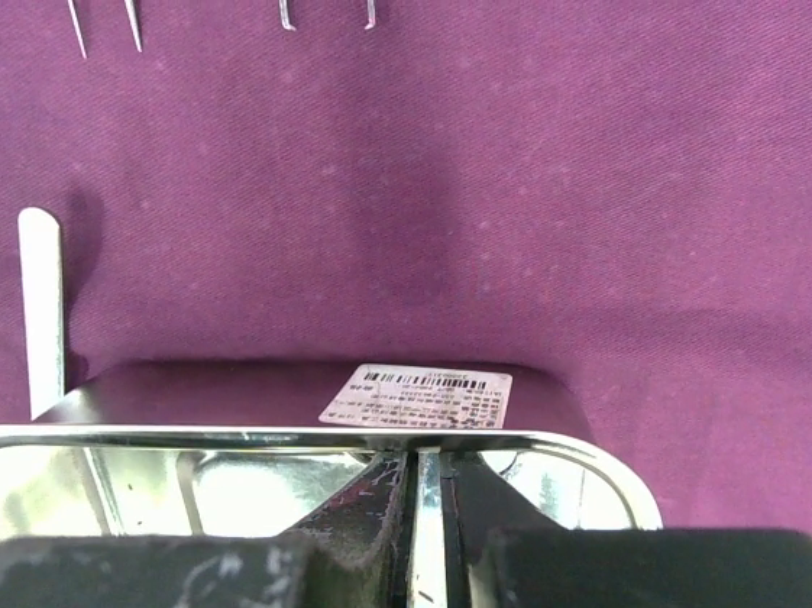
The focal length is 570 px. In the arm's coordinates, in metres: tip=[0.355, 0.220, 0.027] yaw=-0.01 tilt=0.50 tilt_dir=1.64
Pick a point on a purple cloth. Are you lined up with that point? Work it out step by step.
Purple cloth: at (643, 201)
Where the gripper would land: (435, 417)
Gap right in the image ~ 0.047 m
Gap up in the image ~ 0.059 m
Image right, in the arm's axes = (cos(yaw), sin(yaw)) = (cos(-0.01), sin(-0.01)) = (1.000, -0.010)
Image up, in the arm's axes = (-sin(yaw), cos(yaw)) = (0.010, 1.000)
Move = gap right * image right + gap up * image up = 0.047 * (1.000, -0.010) + 0.059 * (0.010, 1.000) = (0.048, 0.059) m
New position = tip + move = (0.355, 0.220) + (0.048, 0.059) = (0.403, 0.279) m
Distance to move = sqrt(0.048**2 + 0.059**2) = 0.076 m
Lined up (within 0.02 m)? 0.076 >= 0.02, so no
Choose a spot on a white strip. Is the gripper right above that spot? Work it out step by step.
White strip: at (38, 230)
Where the gripper would land: (435, 417)
Gap right in the image ~ -0.096 m
Gap up in the image ~ 0.050 m
Image right, in the arm's axes = (cos(yaw), sin(yaw)) = (cos(-0.01), sin(-0.01)) = (1.000, -0.010)
Image up, in the arm's axes = (-sin(yaw), cos(yaw)) = (0.010, 1.000)
Move = gap right * image right + gap up * image up = -0.096 * (1.000, -0.010) + 0.050 * (0.010, 1.000) = (-0.096, 0.051) m
New position = tip + move = (0.355, 0.220) + (-0.096, 0.051) = (0.259, 0.271) m
Distance to move = sqrt((-0.096)**2 + 0.051**2) = 0.109 m
Lined up (within 0.02 m)? 0.109 >= 0.02, so no
